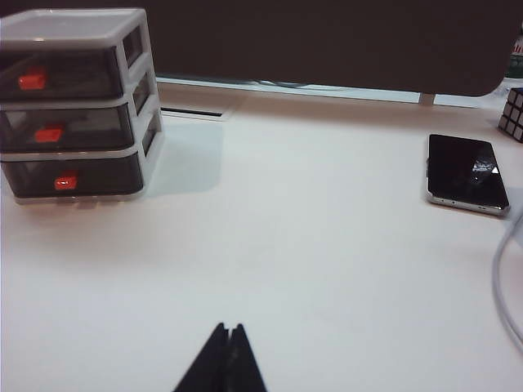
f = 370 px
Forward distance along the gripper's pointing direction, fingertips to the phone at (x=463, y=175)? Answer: 11.8 inches
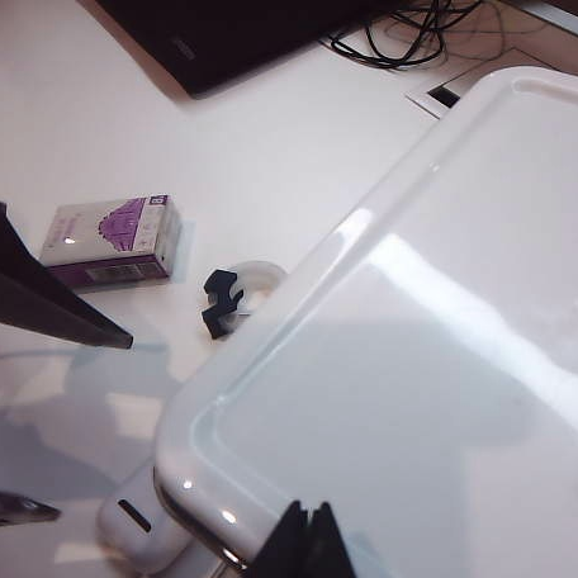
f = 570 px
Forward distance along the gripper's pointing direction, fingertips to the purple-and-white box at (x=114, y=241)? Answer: 10.1 inches
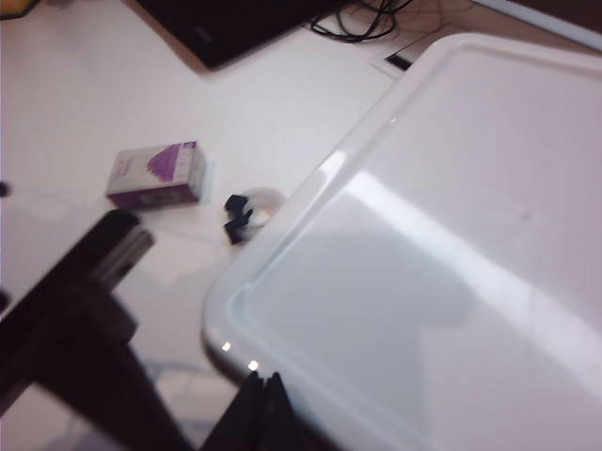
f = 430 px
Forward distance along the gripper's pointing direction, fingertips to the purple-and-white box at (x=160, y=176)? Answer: 10.5 inches
